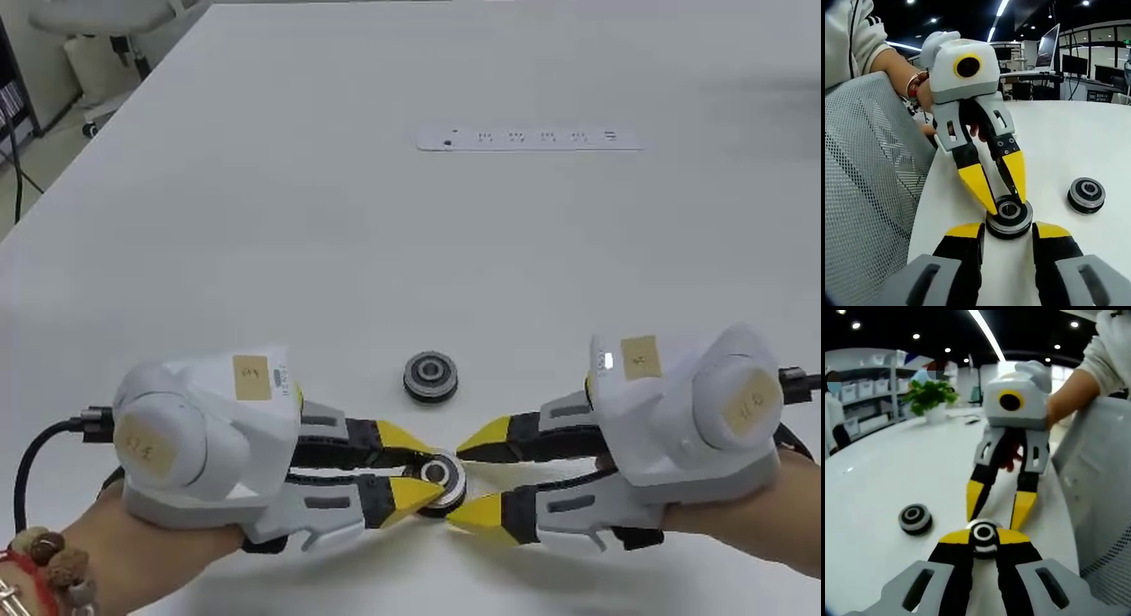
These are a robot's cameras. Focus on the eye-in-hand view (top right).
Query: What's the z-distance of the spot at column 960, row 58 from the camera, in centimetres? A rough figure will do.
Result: 12 cm
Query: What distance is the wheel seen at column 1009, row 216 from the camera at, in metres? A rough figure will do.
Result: 0.11 m
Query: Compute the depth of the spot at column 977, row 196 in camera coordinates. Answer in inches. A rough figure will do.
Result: 5 in
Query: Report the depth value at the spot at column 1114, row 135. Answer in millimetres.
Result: 234 mm
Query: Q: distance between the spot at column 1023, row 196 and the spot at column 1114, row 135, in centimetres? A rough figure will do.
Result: 31 cm
